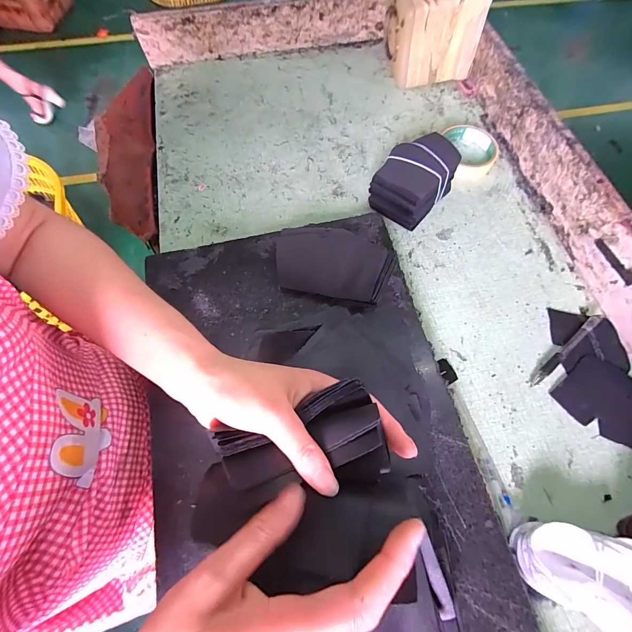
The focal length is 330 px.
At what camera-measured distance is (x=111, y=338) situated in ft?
0.850

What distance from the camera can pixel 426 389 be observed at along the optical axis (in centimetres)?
33.2

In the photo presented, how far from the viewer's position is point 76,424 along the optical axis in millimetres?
254

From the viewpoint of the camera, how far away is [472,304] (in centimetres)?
40.9

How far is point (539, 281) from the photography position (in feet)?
1.390

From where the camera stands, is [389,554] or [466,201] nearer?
[389,554]

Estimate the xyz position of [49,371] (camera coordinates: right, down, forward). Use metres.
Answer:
(-0.190, 0.040, 0.243)

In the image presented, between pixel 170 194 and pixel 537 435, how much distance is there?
0.549 m

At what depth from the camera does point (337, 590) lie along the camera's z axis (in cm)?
15.9

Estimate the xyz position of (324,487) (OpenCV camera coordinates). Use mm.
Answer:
(5, 105, 205)

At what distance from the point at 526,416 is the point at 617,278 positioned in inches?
7.86

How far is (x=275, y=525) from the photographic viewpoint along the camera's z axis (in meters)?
0.188

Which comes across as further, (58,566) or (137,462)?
(137,462)

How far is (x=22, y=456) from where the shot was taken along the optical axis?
0.199 meters

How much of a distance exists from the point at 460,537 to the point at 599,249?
0.363 m

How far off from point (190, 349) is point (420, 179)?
345 millimetres

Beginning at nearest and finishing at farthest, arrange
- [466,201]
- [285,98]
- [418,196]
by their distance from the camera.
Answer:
[418,196], [466,201], [285,98]

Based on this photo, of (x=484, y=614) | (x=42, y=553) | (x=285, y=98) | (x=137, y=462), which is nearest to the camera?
(x=42, y=553)

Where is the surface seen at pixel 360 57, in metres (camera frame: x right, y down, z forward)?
(0.083, -0.481, 0.614)

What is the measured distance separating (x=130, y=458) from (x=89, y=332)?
5.67 inches

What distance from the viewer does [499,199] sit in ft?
1.570

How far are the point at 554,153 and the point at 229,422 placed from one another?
51.4 cm

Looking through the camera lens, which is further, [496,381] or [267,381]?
[496,381]
